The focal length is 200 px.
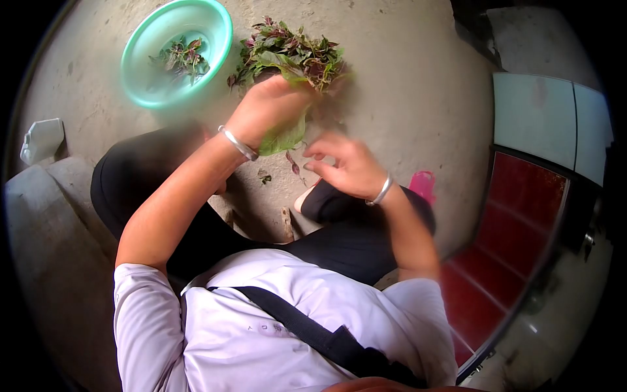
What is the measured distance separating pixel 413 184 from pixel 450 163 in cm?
35.9

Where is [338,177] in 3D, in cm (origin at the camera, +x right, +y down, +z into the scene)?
(3.4, -2.1, 25.8)

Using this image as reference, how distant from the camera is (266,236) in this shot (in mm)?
725

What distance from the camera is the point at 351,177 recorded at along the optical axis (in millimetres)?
251

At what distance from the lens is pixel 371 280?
43.1 centimetres

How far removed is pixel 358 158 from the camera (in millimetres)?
244

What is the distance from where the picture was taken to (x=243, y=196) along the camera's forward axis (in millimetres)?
651

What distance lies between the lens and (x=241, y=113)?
0.615 ft

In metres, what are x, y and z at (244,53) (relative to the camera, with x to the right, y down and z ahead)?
(-0.207, -0.428, 0.474)

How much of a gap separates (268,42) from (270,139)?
0.388 m

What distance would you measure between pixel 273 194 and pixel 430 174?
2.532 ft

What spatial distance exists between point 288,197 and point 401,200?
0.480 m

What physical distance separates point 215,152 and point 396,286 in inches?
13.00

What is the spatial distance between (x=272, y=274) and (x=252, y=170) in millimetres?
449

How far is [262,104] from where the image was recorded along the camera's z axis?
19.0 cm

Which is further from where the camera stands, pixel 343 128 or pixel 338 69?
pixel 343 128

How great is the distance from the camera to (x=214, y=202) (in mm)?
624

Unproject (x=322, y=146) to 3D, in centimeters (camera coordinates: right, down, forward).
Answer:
(1.4, -6.2, 25.9)

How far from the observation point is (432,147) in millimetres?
854
